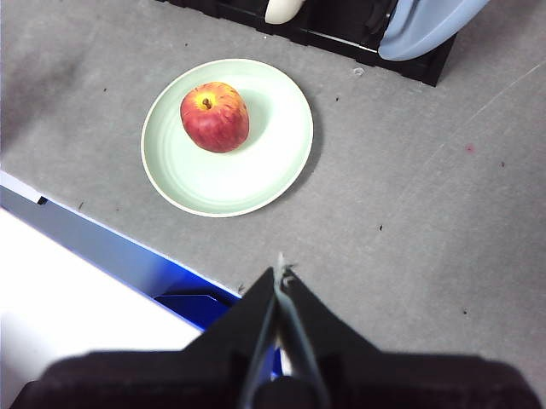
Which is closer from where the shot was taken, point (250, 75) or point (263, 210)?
point (263, 210)

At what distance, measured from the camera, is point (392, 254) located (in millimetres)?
401

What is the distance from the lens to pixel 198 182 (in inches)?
17.47

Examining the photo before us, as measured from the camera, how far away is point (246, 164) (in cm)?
44.5

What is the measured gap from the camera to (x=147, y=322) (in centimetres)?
40.9

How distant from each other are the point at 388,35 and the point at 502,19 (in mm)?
144

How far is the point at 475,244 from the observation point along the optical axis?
1.292 ft

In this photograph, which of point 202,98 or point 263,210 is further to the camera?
point 263,210

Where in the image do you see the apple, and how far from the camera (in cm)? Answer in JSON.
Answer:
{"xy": [214, 116], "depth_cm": 39.5}

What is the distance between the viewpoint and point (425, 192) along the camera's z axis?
16.40 inches

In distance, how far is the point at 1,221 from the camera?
1.513ft

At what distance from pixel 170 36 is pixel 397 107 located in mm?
316

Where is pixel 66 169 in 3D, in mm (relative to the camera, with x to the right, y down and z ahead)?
(-262, -41, 475)

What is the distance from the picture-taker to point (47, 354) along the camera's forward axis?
406mm

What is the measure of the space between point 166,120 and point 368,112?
24.1cm

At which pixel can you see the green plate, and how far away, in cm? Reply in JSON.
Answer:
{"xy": [257, 163], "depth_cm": 44.4}

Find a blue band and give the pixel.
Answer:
[112, 250]

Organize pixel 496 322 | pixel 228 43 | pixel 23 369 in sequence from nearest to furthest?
1. pixel 496 322
2. pixel 23 369
3. pixel 228 43

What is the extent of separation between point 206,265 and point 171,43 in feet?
1.002

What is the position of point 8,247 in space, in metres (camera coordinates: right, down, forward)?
(-0.316, 0.052, 0.449)
